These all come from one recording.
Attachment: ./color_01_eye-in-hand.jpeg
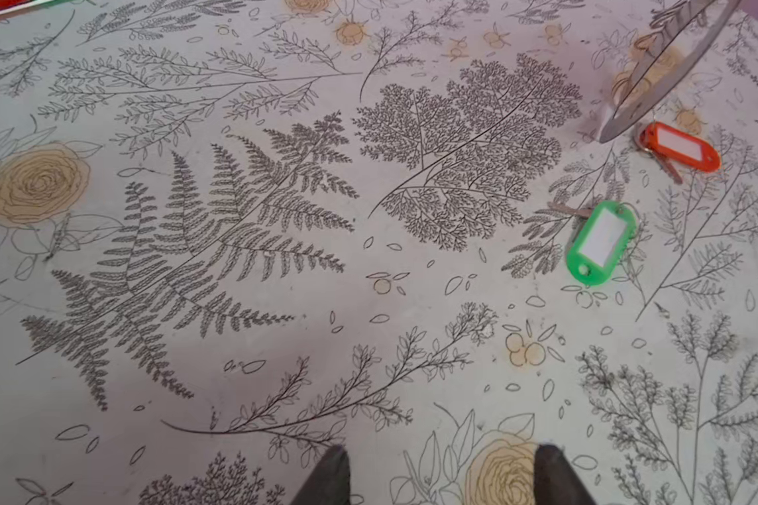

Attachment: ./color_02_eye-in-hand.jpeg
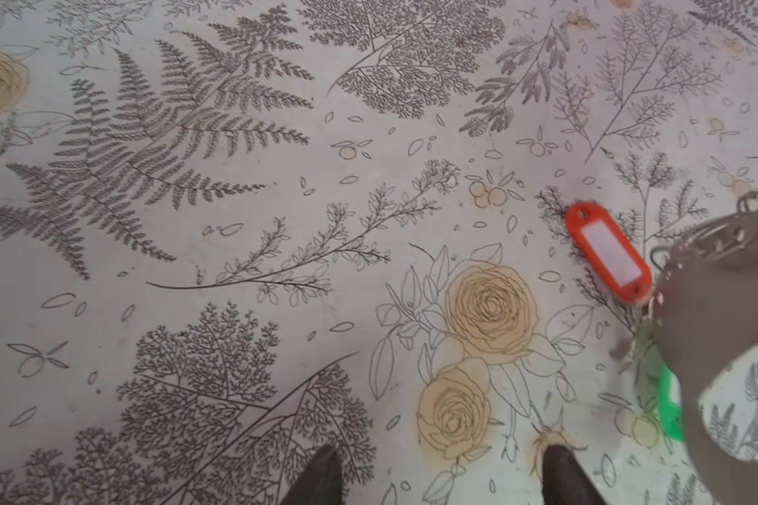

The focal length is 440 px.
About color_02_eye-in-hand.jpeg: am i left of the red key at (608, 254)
Yes.

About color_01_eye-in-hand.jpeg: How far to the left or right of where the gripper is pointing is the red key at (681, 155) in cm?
14.3 cm to the right.

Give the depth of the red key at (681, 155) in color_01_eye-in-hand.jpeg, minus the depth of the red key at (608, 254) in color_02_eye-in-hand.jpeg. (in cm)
6.2 cm.

